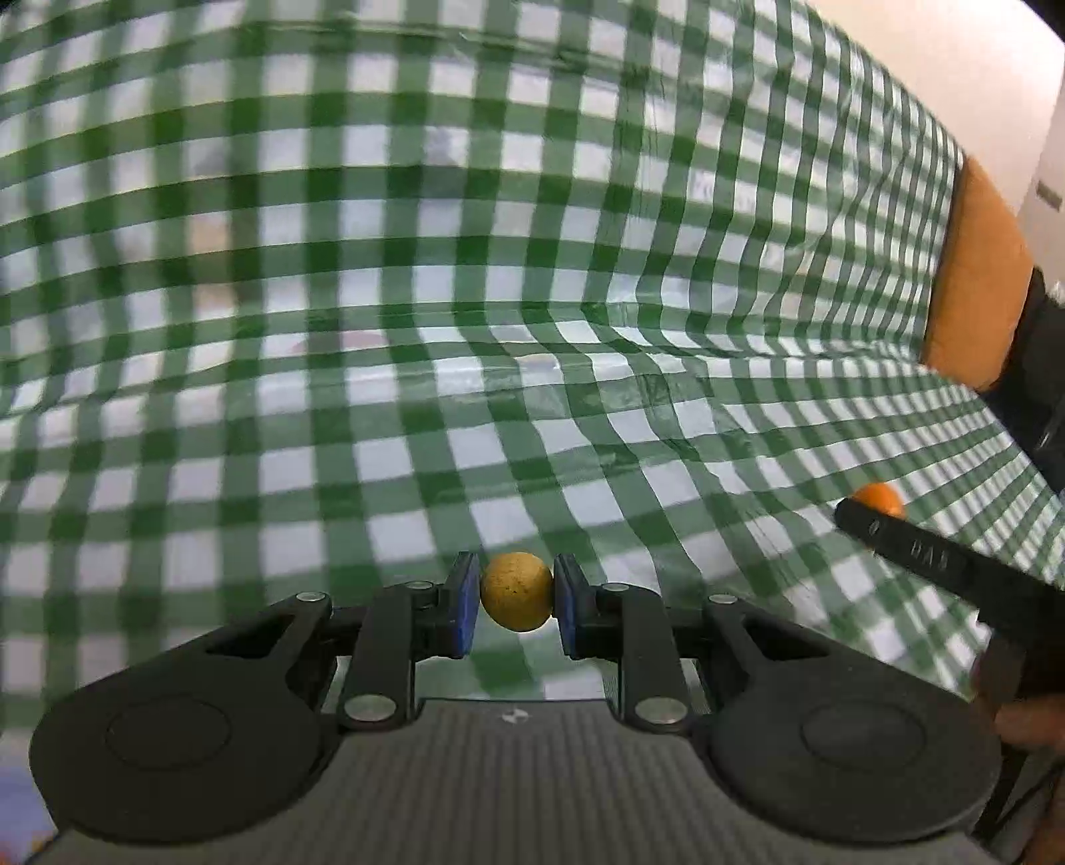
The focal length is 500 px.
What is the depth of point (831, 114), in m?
0.389
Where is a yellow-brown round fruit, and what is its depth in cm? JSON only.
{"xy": [516, 583], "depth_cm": 12.9}
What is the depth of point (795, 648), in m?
0.074
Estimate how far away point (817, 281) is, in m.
0.505
